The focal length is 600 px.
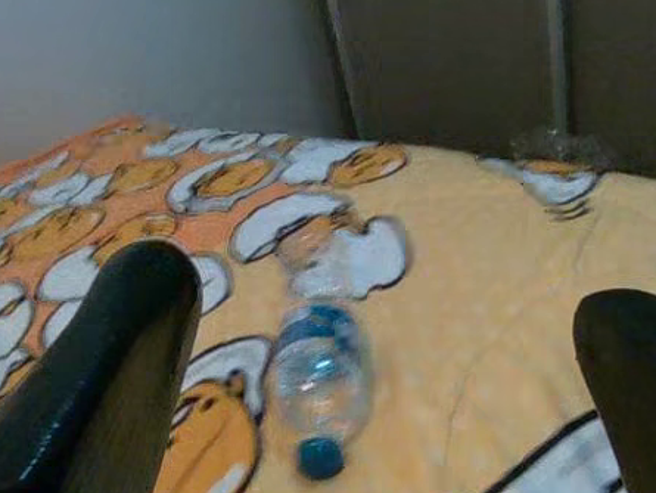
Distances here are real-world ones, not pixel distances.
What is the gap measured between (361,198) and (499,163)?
0.161 metres

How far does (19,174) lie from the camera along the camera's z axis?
1.144 metres

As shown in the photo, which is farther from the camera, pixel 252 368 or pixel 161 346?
pixel 252 368

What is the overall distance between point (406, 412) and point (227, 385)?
0.135 meters

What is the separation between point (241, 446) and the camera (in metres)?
0.378

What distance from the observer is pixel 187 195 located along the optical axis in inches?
32.02

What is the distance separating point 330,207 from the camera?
0.652m

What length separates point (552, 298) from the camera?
0.439 m

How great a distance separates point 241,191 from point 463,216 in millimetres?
316

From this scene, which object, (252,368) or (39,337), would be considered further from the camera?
(39,337)

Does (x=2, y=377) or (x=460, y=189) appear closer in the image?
(x=2, y=377)

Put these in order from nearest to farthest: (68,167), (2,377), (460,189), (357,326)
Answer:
(357,326), (2,377), (460,189), (68,167)

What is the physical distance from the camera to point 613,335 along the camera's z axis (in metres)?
0.089

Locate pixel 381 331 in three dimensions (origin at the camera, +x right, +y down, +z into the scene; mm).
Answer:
(40, 64, 448)

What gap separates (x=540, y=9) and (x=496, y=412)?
1100 millimetres

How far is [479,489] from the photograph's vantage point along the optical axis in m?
0.323

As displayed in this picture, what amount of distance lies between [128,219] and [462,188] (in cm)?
43.8

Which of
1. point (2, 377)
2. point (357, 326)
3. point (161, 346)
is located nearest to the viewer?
point (161, 346)

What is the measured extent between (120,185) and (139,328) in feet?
2.969

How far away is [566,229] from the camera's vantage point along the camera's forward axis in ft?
1.680

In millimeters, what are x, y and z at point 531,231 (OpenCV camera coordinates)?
(179, -13, 521)

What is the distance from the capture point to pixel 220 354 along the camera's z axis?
468 millimetres

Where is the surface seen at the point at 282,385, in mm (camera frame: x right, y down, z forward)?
(-30, 94, 402)
